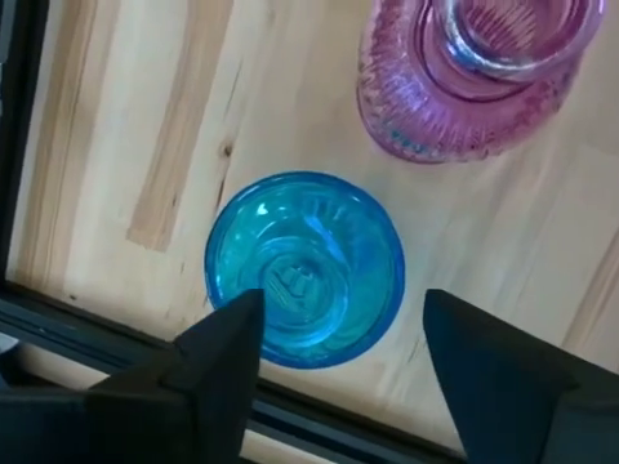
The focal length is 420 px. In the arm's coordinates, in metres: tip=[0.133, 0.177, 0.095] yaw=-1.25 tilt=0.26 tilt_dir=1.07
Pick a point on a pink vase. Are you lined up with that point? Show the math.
Pink vase: at (468, 66)
Where the gripper would land: (354, 294)
Offset right in the image: about 0.024 m
Offset up in the image: about 0.055 m
Image right, in the arm's axes = (cos(yaw), sin(yaw)) = (cos(-1.25), sin(-1.25)) = (0.315, -0.949)
Image up, in the arm's axes = (-sin(yaw), cos(yaw)) = (0.949, 0.315)
Move = offset right * image right + offset up * image up = 0.024 * (0.315, -0.949) + 0.055 * (0.949, 0.315) = (0.060, -0.005) m
Target = tip + move = (0.133, 0.177) + (0.060, -0.005) = (0.193, 0.172) m
Distance to move = sqrt(0.060^2 + (-0.005)^2) = 0.060 m
Lined up (within 0.02 m)? 0.060 >= 0.02, so no
